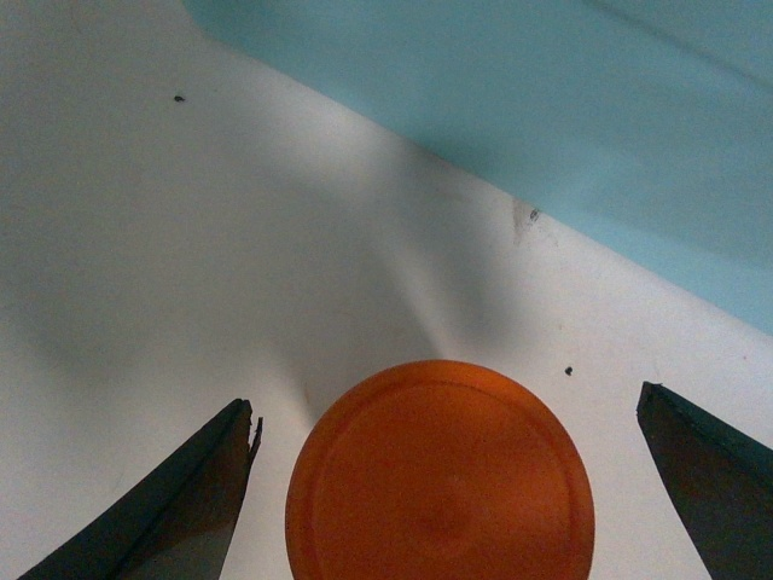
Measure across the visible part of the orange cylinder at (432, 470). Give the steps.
True size ≈ 4.5 cm
Edge pixels: (294, 470), (585, 470)
Size in pixels = 585 - 294 = 291 px
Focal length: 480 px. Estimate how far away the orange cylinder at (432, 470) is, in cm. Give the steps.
Distance = focal length × true size / size in pixels = 480 × 4.5 / 291 = 7.4 cm
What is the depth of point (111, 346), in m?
0.153
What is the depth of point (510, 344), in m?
0.160
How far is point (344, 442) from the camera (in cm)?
7.5
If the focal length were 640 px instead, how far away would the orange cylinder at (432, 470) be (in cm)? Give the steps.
Distance = focal length × true size / size in pixels = 640 × 4.5 / 291 = 9.9 cm
